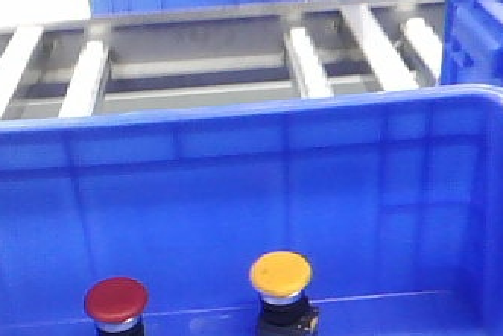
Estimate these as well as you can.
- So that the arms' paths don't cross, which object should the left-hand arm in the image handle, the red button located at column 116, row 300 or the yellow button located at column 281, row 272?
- The red button
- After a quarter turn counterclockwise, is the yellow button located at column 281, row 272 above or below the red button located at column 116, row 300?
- Above
